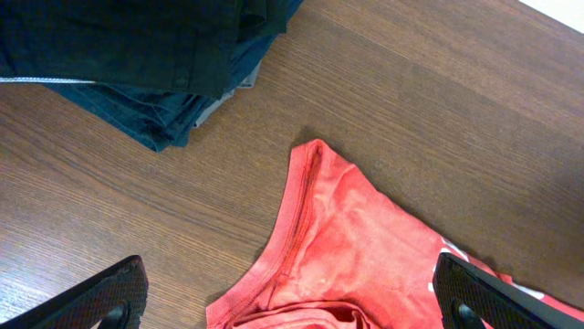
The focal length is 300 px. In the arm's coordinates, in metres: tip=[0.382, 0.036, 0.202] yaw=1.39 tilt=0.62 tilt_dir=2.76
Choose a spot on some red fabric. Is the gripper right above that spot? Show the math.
Red fabric: pixel (341, 272)
Where the gripper would land: (262, 229)
Gap right in the picture ≈ 0.080 m
Gap up in the picture ≈ -0.042 m
Picture right, in the arm's axes = (cos(yaw), sin(yaw)) = (cos(1.39), sin(1.39)) = (0.180, 0.984)
Picture up, in the arm's axes = (-sin(yaw), cos(yaw)) = (-0.984, 0.180)
Move = gap right × picture right + gap up × picture up = 0.080 × (0.180, 0.984) + (-0.042) × (-0.984, 0.180) = (0.056, 0.071) m
Goal = tip + move = (0.382, 0.036) + (0.056, 0.071) = (0.438, 0.107) m
Distance to move = √(0.056² + 0.071²) = 0.090 m
Lined up (within 0.02 m)? 0.090 ≥ 0.02, so no
